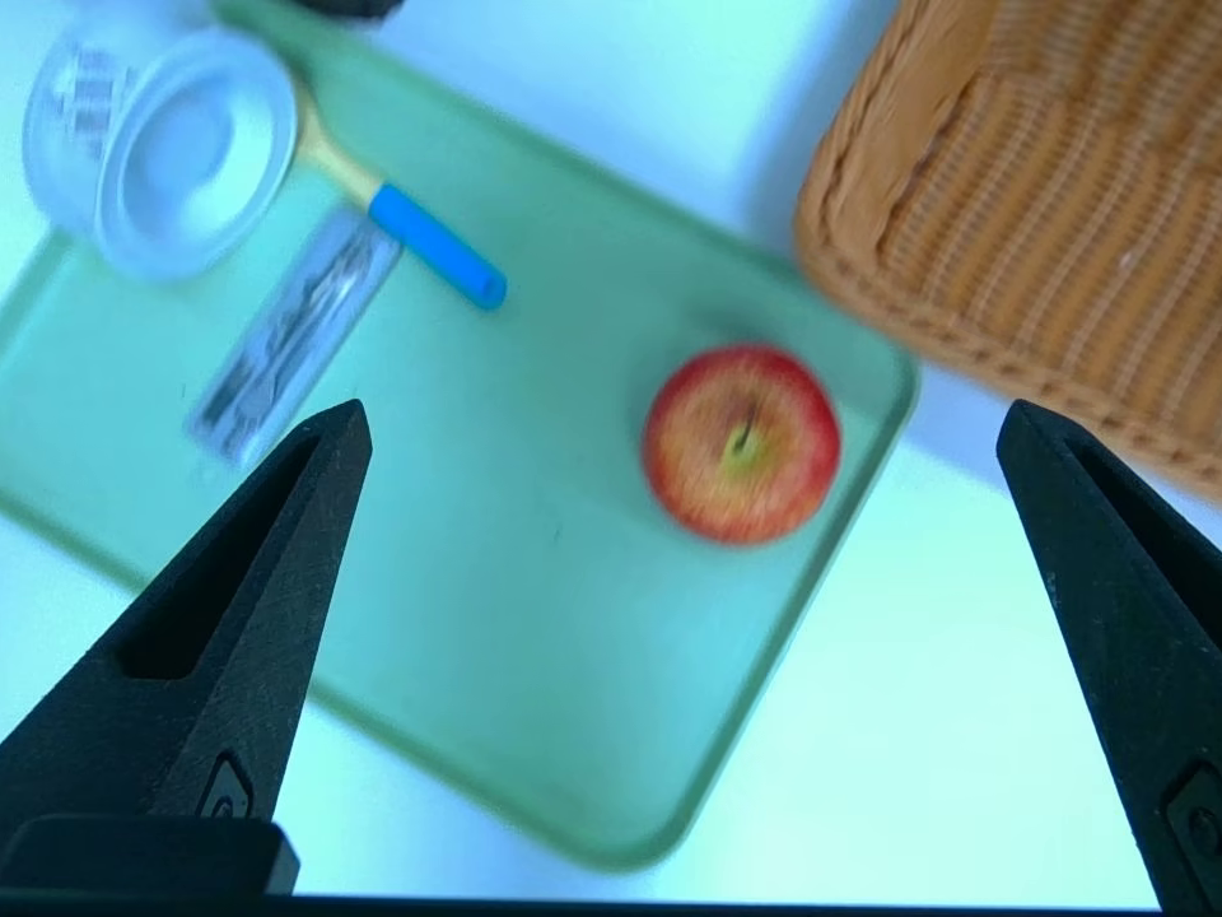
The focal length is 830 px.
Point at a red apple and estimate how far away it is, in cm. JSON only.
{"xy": [741, 434], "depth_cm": 29.6}
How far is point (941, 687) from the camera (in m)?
0.349
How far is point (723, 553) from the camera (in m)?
0.358
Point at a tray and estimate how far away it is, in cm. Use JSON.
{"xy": [555, 645], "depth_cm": 35.6}
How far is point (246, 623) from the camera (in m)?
0.078
